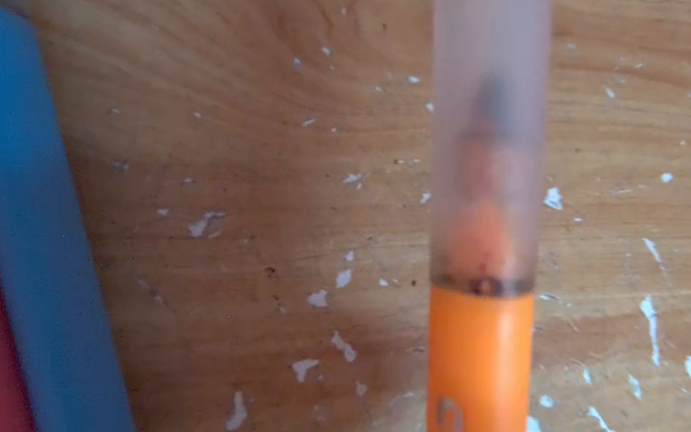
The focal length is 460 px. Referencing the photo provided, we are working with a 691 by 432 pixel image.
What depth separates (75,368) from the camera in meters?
0.109

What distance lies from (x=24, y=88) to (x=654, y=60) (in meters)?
0.184

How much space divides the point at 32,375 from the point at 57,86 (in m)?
0.061

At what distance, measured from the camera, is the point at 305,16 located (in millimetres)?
138

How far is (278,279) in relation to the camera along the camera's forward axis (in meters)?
0.127

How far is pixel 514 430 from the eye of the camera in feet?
0.194

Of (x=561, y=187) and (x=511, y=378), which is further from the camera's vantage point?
(x=561, y=187)

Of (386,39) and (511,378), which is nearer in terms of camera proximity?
(511,378)

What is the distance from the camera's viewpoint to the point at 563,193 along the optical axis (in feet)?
0.467

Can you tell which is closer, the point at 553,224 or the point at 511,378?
the point at 511,378

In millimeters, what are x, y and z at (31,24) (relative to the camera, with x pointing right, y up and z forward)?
(-66, 38, 124)

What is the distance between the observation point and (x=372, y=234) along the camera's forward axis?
0.132 meters

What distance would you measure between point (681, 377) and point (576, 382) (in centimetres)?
4.5

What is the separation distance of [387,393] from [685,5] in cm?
17.5

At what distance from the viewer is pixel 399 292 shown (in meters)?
0.131

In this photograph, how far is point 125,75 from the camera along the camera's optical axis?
0.130 meters

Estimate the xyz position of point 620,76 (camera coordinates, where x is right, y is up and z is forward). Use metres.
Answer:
(0.099, 0.047, 0.152)

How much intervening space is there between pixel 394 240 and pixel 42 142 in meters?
0.080

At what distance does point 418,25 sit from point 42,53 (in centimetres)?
9.2

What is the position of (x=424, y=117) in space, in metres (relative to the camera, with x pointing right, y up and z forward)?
(0.025, 0.028, 0.139)

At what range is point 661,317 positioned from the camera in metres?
0.141
